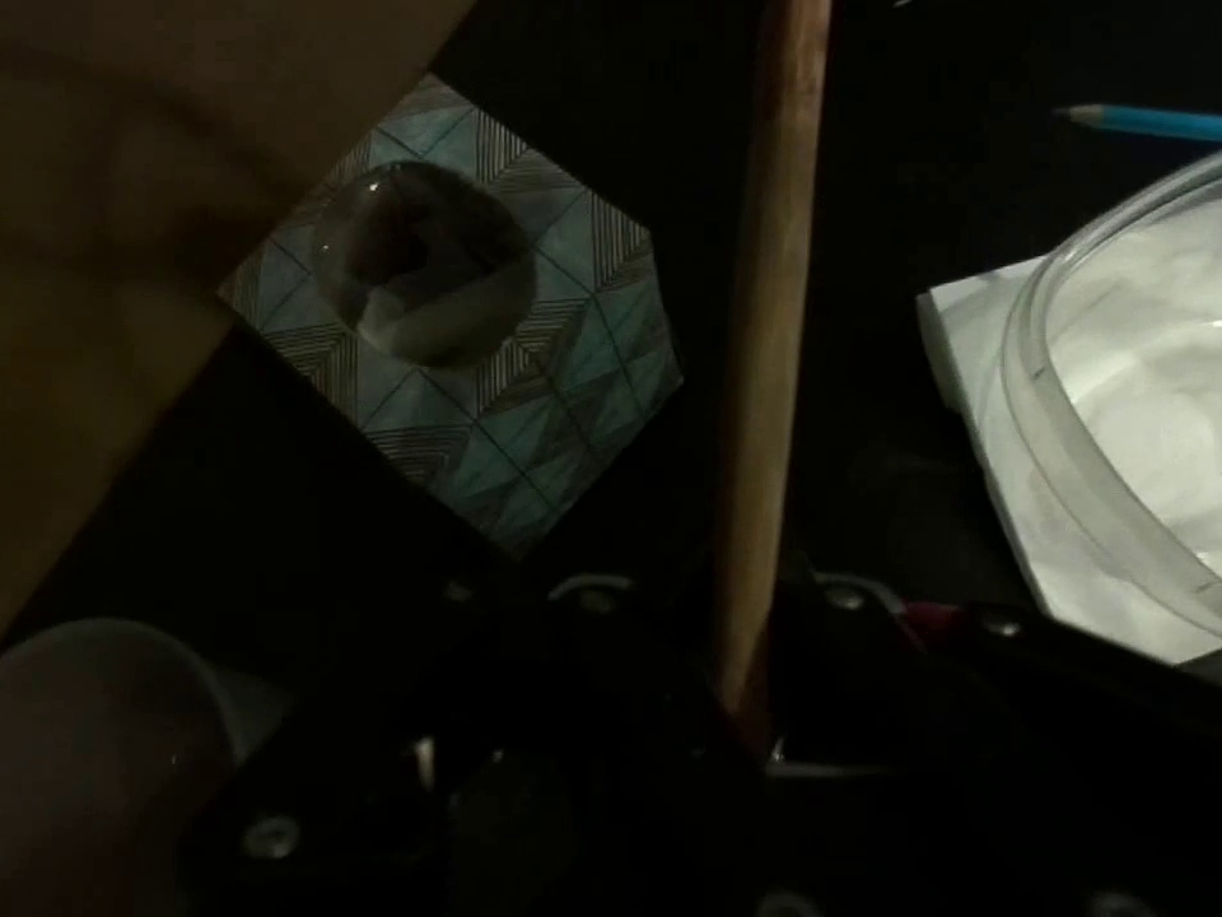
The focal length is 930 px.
the paper towel box distance from lens: 12 in.
the paper towel box real width: 4 in.
line length the paper towel box seen at (504,431) to the blue pencil seen at (1127,119): 9 in.
the paper towel box actual length: 6 in.
the blue pencil observed depth: 12 in.
